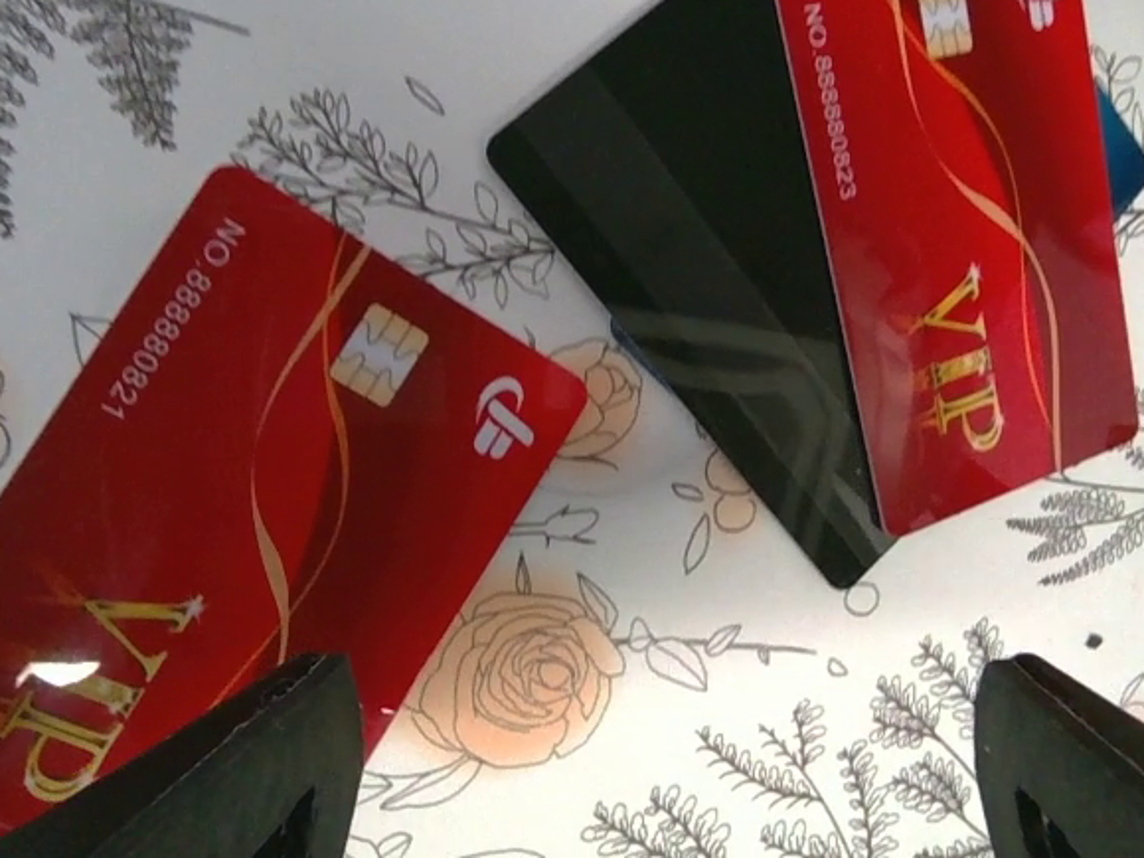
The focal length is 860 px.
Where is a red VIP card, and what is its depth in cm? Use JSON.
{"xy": [283, 467], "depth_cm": 10.6}
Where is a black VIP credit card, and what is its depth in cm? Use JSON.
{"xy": [649, 161], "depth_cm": 11.6}
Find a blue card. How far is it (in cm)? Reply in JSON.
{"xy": [1125, 157], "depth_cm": 14.3}
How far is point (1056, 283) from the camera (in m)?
0.140
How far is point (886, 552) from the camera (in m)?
0.137
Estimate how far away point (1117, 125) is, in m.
0.141
